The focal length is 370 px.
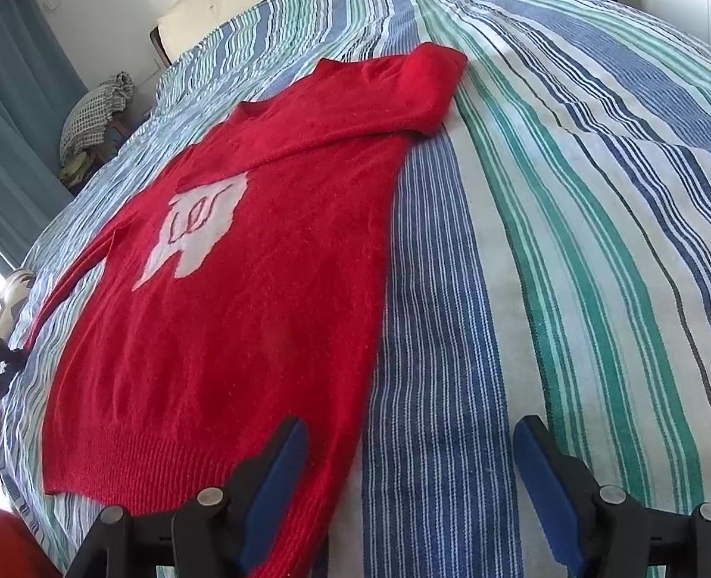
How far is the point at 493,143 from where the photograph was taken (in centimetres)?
20.0

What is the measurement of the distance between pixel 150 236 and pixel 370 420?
0.304m

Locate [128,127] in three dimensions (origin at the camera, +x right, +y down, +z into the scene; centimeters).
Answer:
(-149.0, -106.2, 186.7)

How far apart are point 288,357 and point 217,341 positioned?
0.047 m

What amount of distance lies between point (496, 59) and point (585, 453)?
0.331 m

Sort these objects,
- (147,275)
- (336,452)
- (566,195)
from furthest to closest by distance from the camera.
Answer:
(147,275)
(566,195)
(336,452)

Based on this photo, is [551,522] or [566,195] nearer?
[551,522]

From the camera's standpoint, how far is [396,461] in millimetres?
111

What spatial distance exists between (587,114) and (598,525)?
23.0cm

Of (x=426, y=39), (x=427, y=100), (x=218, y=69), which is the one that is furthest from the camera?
(x=218, y=69)

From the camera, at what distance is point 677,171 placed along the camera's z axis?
125 mm

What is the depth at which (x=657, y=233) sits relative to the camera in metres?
0.116

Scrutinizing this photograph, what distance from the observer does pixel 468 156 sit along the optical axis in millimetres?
199

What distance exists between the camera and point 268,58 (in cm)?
92.2

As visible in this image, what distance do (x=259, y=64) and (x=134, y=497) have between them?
3.543ft

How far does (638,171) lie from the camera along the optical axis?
138mm

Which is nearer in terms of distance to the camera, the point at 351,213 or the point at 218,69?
the point at 351,213

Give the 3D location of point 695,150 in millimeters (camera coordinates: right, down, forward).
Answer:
(179, -85, 125)

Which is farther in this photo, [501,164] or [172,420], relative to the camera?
[501,164]

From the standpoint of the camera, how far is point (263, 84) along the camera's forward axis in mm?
577

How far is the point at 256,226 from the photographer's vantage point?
0.222m

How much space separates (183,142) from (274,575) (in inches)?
24.90

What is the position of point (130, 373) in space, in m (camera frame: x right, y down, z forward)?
(-0.139, 0.046, 0.189)
